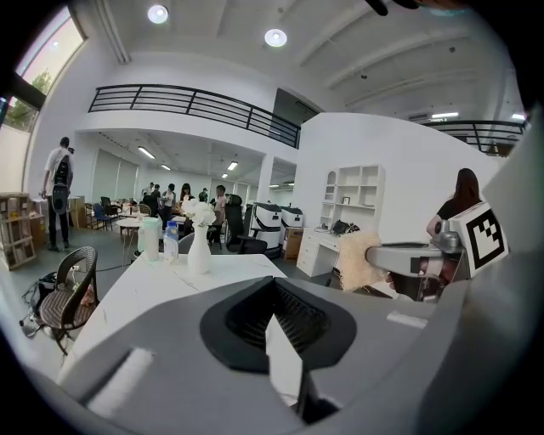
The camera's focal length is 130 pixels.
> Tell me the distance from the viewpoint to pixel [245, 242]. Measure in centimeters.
167.3
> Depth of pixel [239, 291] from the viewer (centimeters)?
8.0
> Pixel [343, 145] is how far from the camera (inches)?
86.2
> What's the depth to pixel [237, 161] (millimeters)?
4084
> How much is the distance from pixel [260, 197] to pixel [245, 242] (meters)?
1.850
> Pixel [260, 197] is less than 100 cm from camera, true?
no
